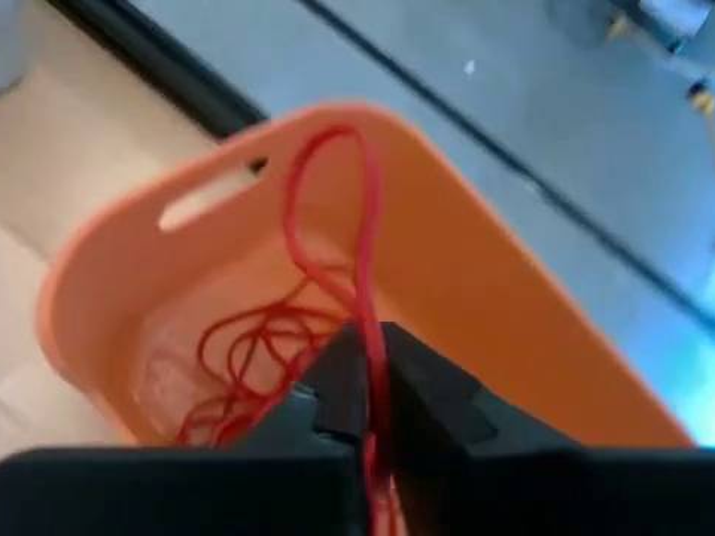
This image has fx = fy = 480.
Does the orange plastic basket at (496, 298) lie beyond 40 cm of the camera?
No

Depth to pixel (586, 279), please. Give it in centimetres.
The camera is 162.4 cm from pixel (586, 279).

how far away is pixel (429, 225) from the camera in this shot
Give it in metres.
Estimated at 0.203 m.

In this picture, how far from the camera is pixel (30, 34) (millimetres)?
Its depth is about 227 mm.

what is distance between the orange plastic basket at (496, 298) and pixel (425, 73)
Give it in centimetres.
It's about 166.8 cm.

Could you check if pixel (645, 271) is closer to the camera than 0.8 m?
No

